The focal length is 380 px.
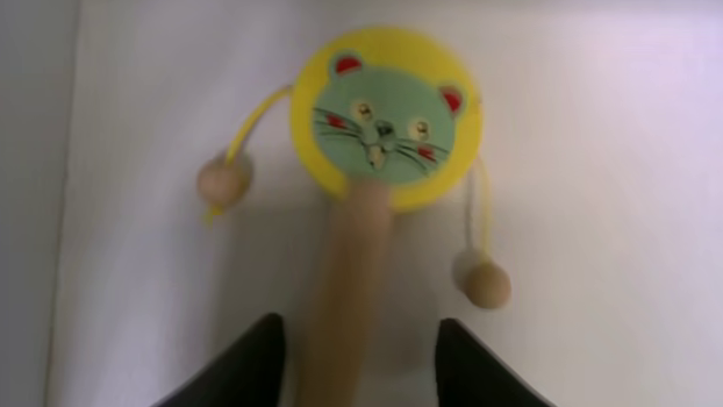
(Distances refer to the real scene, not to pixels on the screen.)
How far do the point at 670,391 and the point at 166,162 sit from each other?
0.519ft

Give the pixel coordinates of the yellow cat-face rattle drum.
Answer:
[385, 121]

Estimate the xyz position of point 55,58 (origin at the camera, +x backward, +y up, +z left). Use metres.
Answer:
(-0.103, 0.040, 0.084)

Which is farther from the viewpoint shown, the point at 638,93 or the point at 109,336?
the point at 638,93

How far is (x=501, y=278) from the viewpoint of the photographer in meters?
0.10

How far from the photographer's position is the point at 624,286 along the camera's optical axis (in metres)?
0.11

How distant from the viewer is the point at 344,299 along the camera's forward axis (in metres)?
0.10

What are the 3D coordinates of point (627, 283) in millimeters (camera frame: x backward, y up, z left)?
(-112, -24, -79)

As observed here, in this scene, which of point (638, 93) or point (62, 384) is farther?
point (638, 93)

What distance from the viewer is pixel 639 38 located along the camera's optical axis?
123 millimetres

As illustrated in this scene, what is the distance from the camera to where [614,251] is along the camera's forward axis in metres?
0.11

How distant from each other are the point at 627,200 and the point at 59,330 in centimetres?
16.5

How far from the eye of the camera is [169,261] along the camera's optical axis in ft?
0.33

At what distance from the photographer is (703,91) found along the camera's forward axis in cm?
12.3

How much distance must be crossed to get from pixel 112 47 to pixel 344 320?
0.10m

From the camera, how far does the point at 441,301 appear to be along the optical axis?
105mm

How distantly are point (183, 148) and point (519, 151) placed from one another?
9.6cm
